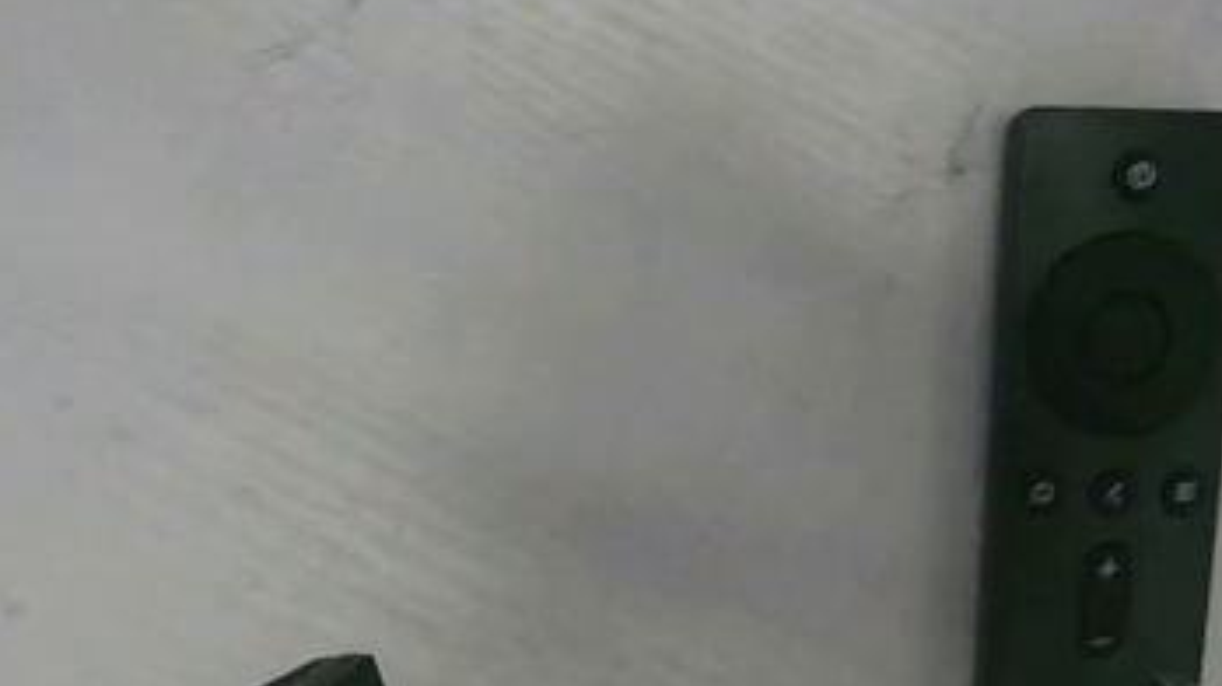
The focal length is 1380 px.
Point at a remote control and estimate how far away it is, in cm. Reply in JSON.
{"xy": [1125, 201], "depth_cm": 21.2}
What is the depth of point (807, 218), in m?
0.22
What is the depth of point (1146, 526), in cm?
22.6
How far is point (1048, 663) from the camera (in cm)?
23.1
